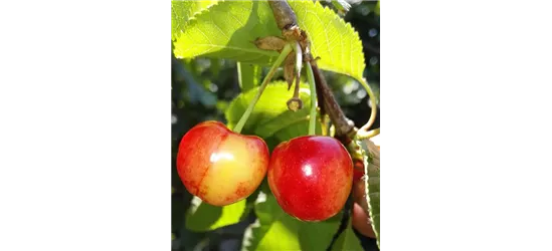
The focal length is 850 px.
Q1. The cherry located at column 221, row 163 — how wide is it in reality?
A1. The estimated width of the cherry located at column 221, row 163 is 2.3cm.

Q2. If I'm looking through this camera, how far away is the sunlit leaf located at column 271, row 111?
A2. From where the picture was taken, the sunlit leaf located at column 271, row 111 is about 30.1cm away.

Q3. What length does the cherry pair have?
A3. Measured along its longest side, the cherry pair is about 4.6cm.

